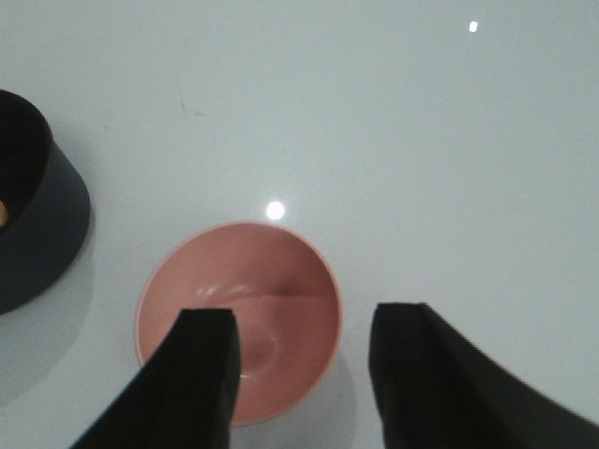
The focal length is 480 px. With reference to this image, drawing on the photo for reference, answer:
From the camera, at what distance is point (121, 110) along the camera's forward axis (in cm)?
48.8

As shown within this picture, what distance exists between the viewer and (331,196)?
1.394ft

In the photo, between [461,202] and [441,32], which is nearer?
[461,202]

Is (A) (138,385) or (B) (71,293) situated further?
(B) (71,293)

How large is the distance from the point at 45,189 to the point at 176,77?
0.725 feet

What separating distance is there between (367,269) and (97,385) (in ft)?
0.719

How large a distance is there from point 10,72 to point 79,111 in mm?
111

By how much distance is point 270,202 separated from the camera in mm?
423

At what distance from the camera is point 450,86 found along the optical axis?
484 millimetres

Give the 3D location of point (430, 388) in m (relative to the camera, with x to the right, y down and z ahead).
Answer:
(0.025, 0.031, 0.093)

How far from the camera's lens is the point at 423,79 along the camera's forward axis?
49.1 cm

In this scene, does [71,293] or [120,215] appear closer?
[71,293]

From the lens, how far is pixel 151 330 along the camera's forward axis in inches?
12.51

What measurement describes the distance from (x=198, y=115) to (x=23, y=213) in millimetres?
205

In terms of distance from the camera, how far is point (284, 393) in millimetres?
311

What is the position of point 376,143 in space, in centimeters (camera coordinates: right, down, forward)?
(7.3, -7.7, 45.3)

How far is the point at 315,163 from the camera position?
0.443 metres

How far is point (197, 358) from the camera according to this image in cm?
9.4

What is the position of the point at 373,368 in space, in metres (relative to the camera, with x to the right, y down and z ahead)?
(0.017, 0.034, 0.113)

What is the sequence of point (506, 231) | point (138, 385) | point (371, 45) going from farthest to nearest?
point (371, 45), point (506, 231), point (138, 385)

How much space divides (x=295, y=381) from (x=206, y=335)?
231 millimetres

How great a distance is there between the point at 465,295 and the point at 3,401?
1.148 ft

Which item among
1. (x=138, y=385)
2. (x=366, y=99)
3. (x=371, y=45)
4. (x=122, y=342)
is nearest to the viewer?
(x=138, y=385)
